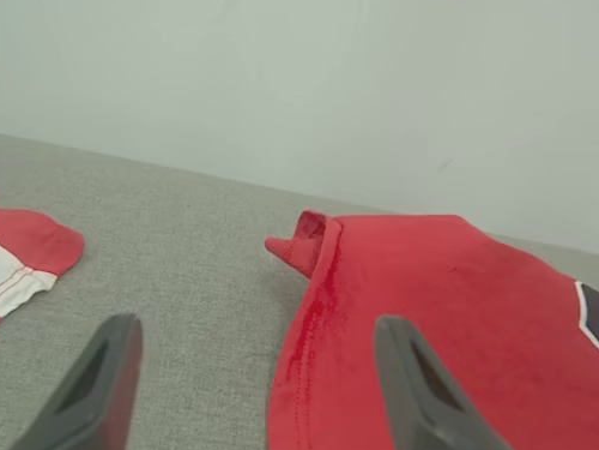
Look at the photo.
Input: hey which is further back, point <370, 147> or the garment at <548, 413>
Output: point <370, 147>
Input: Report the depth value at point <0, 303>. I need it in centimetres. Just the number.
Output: 25.0
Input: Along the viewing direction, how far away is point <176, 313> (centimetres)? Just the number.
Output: 28.1
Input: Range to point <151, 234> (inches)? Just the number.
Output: 13.6
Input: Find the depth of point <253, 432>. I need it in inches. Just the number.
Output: 8.9
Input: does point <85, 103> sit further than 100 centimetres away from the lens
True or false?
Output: false
